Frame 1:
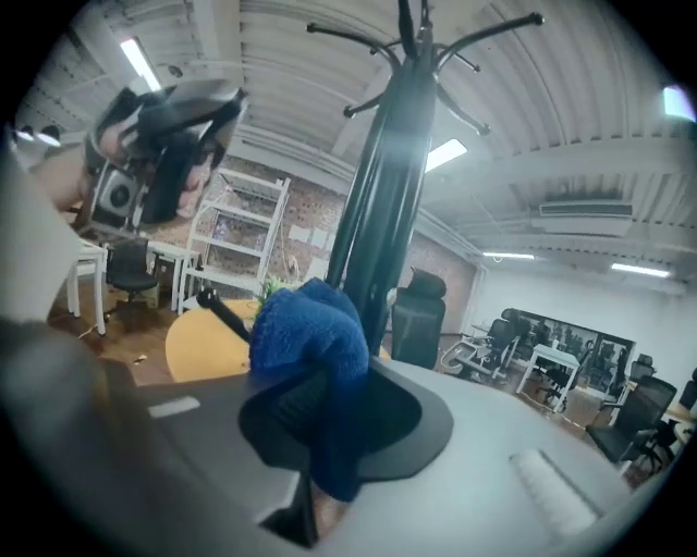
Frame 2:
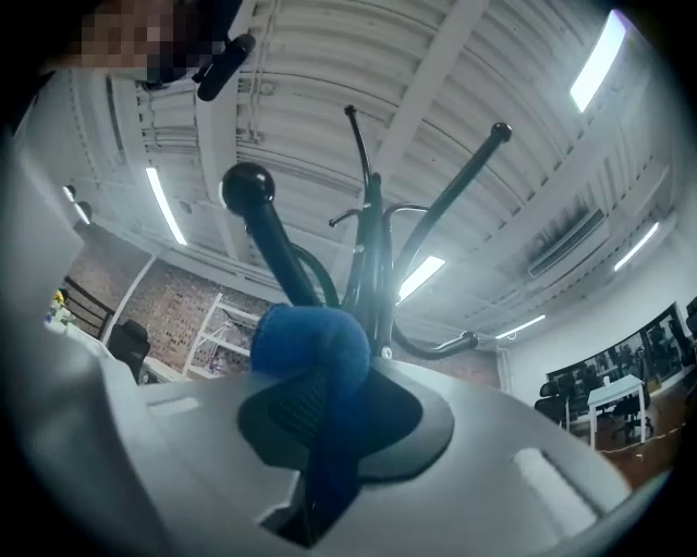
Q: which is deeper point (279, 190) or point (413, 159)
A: Point (279, 190)
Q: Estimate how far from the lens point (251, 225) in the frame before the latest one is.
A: 226 cm
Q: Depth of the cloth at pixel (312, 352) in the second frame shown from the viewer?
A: 7 cm
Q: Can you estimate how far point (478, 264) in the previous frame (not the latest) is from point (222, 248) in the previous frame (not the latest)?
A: 620 cm
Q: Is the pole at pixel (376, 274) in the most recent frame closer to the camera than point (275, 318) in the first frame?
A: No
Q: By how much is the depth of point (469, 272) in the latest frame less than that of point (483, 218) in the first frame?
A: 83 cm
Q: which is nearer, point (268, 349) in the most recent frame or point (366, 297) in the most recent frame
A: Point (268, 349) in the most recent frame
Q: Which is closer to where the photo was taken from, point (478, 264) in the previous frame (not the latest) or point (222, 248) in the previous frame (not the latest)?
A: Point (222, 248) in the previous frame (not the latest)
